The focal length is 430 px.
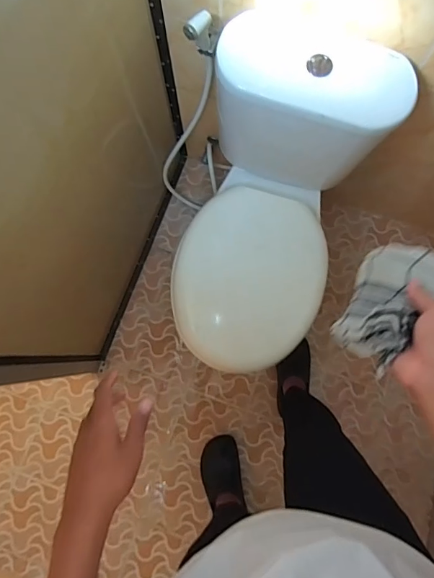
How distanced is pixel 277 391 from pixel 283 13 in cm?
103.0

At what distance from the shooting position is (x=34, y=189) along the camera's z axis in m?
0.857

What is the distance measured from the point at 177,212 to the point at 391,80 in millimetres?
874

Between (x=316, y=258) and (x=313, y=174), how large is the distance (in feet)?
0.675

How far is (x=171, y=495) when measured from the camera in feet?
4.448

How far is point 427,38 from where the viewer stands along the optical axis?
710mm

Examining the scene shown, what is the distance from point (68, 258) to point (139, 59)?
1.812ft

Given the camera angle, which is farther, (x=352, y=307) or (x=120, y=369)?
(x=120, y=369)

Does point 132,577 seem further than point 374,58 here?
Yes

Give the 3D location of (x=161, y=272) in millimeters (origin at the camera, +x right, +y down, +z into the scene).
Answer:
(-185, -57, 1449)

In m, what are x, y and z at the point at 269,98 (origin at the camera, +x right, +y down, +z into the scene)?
(0.093, -0.339, 0.731)

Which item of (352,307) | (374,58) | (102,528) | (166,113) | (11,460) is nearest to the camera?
(102,528)

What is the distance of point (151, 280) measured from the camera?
1.449m

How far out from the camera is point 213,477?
1312mm

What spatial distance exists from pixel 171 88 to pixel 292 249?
536 millimetres

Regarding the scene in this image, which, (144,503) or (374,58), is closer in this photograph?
(374,58)

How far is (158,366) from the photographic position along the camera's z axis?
141.0 cm

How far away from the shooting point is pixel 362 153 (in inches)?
34.33

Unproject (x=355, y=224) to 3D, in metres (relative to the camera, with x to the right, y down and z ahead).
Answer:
(0.480, -0.224, 1.449)

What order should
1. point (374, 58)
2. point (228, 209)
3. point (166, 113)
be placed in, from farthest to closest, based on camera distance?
point (166, 113)
point (228, 209)
point (374, 58)

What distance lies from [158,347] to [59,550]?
0.991 metres

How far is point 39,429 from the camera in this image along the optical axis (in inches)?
54.87

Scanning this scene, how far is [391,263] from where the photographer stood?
1.773 feet
